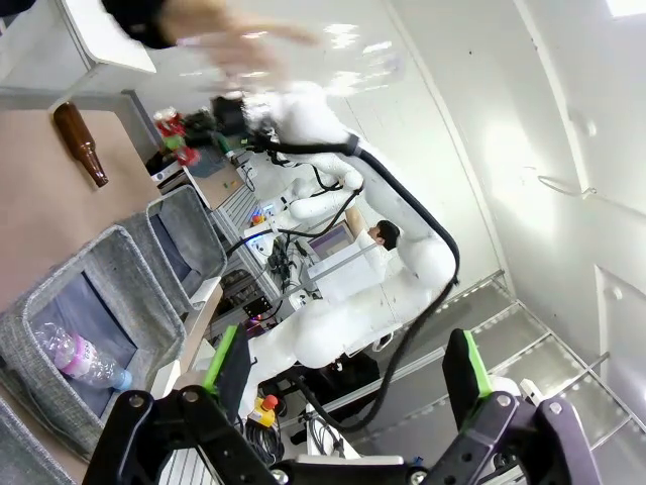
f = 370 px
Does the spot at (402, 399) appear closer to the camera than the spot at (236, 126) in this picture? Reply YES or NO.
NO
Compute the depth of the spot at (516, 209) in camera coordinates.
312 cm
The spot at (404, 406) vs the spot at (84, 169), which is nearer the lens?
The spot at (84, 169)
